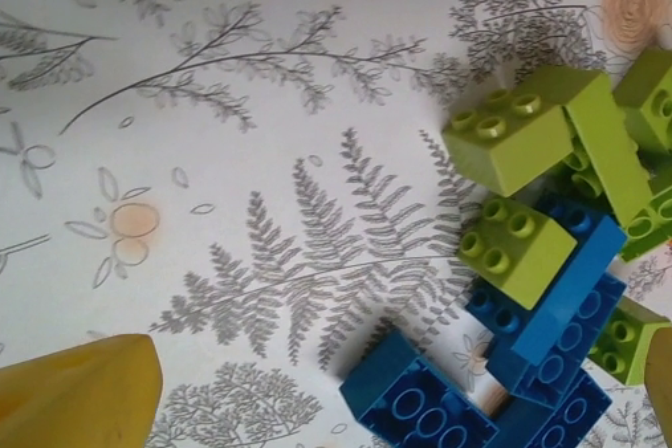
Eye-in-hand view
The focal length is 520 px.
- To find the blue brick seen at 525,330 in a copy of this photo rotated 180 degrees, should you look on the right or left?
[A] left
[B] right
- [A]
- To keep a tool well away from the glossy lime green brick seen at 516,247, on which side of the blue lego seen at 395,392 should it wait, left or right in the image?
[A] left
[B] right
- [A]
- Sweeping the glossy lime green brick seen at 516,247 farther from the blue lego seen at 395,392: fingers go on which side of the glossy lime green brick seen at 516,247, right or left, in the camera view?
[A] left
[B] right
- [A]
